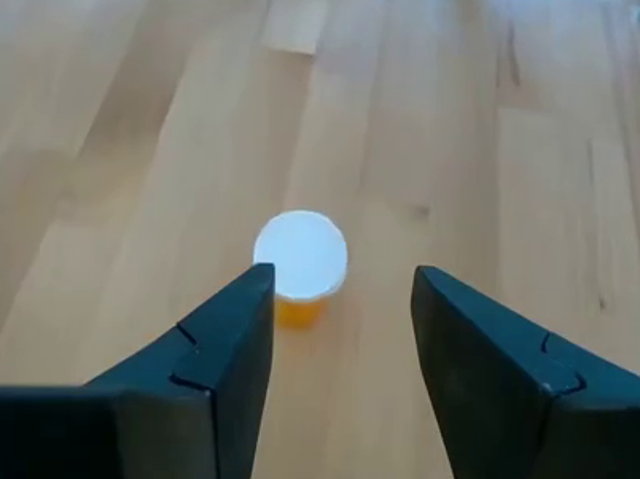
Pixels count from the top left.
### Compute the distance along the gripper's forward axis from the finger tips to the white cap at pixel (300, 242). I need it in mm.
approx. 135 mm

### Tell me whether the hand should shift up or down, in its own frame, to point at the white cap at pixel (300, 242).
down

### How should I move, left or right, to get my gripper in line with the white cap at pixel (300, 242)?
left

